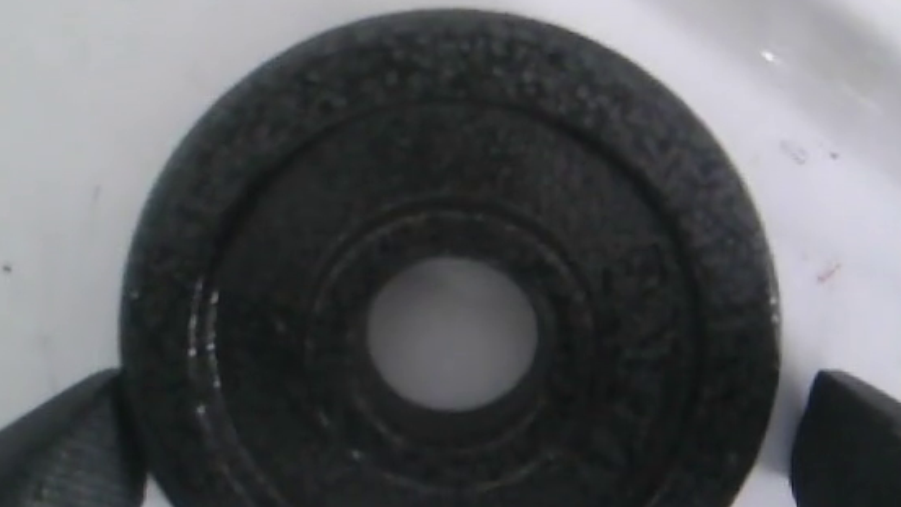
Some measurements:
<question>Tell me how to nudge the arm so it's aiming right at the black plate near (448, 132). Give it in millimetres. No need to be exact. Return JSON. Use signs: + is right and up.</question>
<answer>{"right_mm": -3, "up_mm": 47}</answer>
